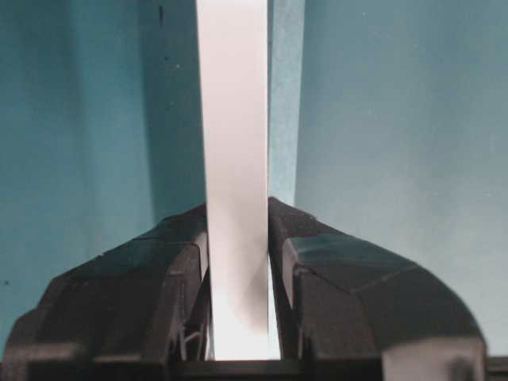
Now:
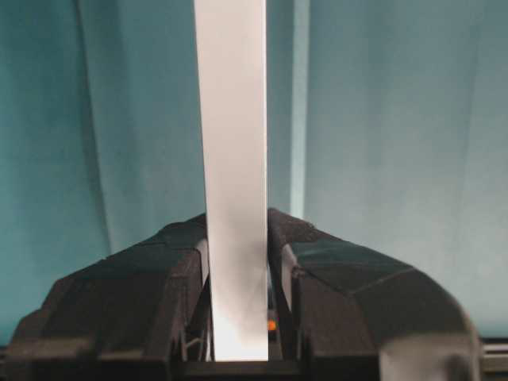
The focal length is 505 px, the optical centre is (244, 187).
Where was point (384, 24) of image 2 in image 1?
out of view
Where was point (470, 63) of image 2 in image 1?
out of view
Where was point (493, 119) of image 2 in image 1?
out of view
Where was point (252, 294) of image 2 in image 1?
moved
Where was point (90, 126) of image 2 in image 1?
out of view
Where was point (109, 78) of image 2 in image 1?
out of view
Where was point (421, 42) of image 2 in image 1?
out of view
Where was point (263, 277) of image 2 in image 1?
moved
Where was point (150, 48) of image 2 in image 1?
out of view
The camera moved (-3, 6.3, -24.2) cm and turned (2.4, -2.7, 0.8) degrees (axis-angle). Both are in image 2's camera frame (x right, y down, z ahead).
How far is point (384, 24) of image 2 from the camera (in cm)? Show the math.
Match in image 1: out of view, so can't triangulate
Estimated depth ≈ 43.3 cm
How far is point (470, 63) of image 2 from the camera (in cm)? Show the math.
Match in image 1: out of view, so can't triangulate
Estimated depth ≈ 43.9 cm
